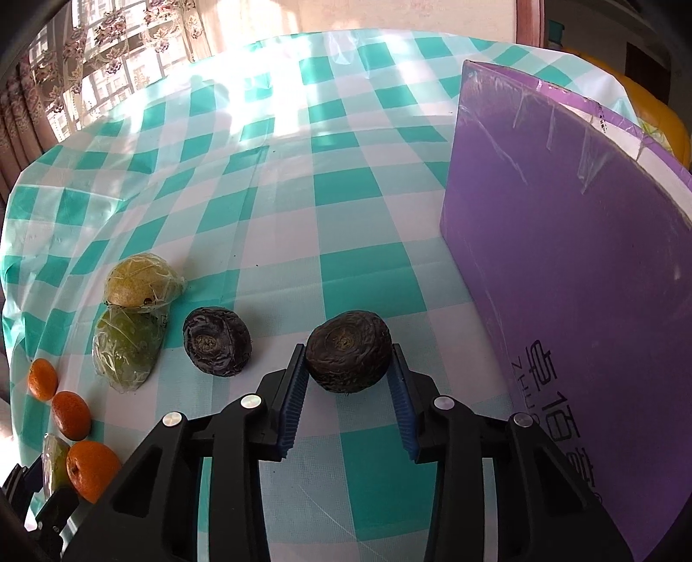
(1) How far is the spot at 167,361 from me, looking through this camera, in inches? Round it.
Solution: Approx. 5 inches
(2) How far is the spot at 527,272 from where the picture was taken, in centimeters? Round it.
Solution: Approx. 8 centimeters
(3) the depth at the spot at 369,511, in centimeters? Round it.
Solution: Approx. 9 centimeters
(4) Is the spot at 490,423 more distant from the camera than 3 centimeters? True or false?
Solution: True
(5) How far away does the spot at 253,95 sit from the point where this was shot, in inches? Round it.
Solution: Approx. 14 inches
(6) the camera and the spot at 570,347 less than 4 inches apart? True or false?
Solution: True
